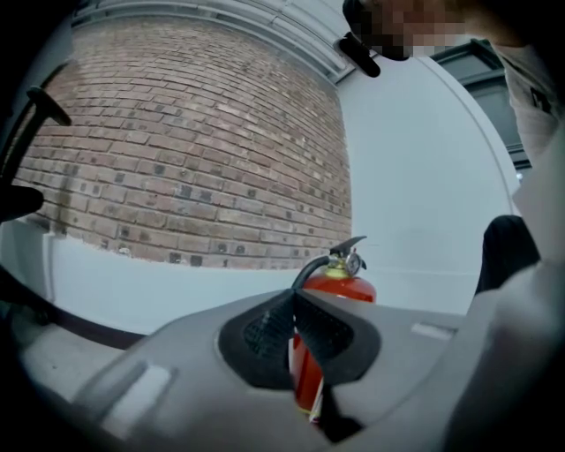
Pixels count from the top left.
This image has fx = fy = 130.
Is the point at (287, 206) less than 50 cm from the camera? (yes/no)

No

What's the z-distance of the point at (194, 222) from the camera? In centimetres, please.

From where the picture was taken, the point at (194, 222) is about 41.9 cm away.

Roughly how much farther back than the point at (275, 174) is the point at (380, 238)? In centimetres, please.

In this image, the point at (380, 238) is behind the point at (275, 174) by roughly 14.0 cm.

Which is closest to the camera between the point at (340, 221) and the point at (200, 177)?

Comparing the point at (340, 221) with the point at (200, 177), the nearer to the camera is the point at (200, 177).

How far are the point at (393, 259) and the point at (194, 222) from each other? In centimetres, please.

The Euclidean distance from the point at (393, 259) to the point at (194, 222) measures 103.6 cm.

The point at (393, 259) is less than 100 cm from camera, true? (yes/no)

Yes

